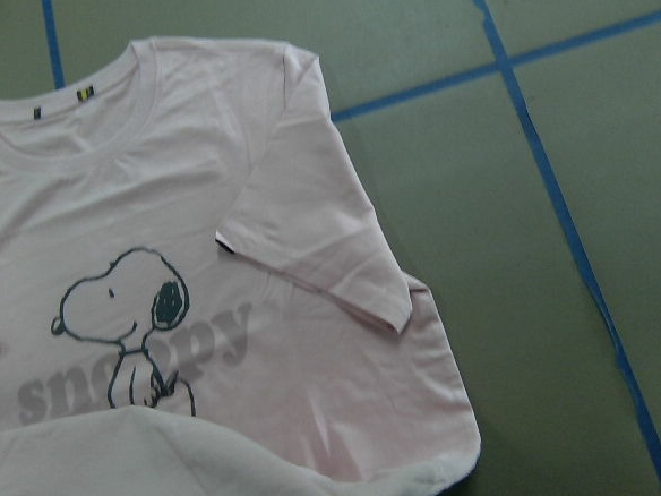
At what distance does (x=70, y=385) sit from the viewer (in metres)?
0.424

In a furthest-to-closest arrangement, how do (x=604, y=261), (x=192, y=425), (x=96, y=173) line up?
1. (x=96, y=173)
2. (x=604, y=261)
3. (x=192, y=425)

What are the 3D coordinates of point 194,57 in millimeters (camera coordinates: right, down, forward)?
(-128, -179, 490)

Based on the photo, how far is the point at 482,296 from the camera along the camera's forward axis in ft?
1.338

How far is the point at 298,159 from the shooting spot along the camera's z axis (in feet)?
1.478

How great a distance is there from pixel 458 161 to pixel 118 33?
34.9 cm

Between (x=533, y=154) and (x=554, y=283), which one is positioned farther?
(x=533, y=154)

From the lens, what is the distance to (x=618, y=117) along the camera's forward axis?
1.422ft

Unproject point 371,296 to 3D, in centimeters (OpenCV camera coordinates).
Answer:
(3.2, 3.8, 41.0)

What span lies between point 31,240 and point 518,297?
0.417 meters

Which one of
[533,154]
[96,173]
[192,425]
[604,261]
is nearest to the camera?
[192,425]

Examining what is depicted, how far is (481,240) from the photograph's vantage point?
419 mm

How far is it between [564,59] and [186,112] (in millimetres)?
335

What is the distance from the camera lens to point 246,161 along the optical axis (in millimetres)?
456

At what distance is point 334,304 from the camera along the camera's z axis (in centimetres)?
41.2

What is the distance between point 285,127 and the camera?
460mm

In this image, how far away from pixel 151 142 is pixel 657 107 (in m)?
0.434

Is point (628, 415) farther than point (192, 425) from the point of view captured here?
Yes

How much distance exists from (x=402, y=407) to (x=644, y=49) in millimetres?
362

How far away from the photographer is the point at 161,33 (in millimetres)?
502

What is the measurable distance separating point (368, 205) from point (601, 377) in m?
0.217

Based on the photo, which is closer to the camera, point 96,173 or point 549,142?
point 549,142

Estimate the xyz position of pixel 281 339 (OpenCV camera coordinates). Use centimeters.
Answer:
(-3.9, 7.1, 40.9)
